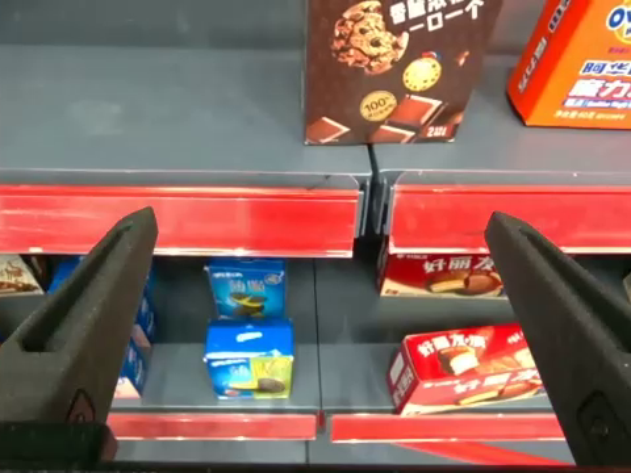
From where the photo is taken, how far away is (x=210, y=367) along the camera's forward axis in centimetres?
44.1

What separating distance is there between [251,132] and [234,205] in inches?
2.02

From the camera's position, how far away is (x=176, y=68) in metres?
0.288

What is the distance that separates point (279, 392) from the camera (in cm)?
49.5

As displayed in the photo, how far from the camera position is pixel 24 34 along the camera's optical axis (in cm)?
31.4

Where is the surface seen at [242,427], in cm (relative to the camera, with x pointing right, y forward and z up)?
(-8.7, 50.3, -22.8)

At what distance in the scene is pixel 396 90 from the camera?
21.4 cm

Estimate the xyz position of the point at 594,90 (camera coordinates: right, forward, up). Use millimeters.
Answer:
(148, 233, 78)

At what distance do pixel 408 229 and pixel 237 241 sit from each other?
0.302ft

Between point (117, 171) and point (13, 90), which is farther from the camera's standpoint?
point (13, 90)

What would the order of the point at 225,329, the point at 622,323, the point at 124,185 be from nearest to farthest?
1. the point at 622,323
2. the point at 124,185
3. the point at 225,329

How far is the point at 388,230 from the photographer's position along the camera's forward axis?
0.232 m

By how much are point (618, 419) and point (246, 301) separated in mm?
475

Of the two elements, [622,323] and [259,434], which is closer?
[622,323]

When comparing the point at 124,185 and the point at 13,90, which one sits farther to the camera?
the point at 13,90

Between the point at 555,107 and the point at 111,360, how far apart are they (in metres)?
0.252

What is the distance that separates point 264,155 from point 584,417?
0.186m

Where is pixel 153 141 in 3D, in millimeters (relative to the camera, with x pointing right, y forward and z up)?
(-93, 240, 55)

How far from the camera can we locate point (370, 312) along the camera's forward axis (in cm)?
58.8

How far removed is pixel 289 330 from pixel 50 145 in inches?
11.39

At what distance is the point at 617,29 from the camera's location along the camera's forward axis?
209 millimetres

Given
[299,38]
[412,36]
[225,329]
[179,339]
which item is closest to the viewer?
[412,36]

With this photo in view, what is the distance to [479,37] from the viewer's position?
196mm
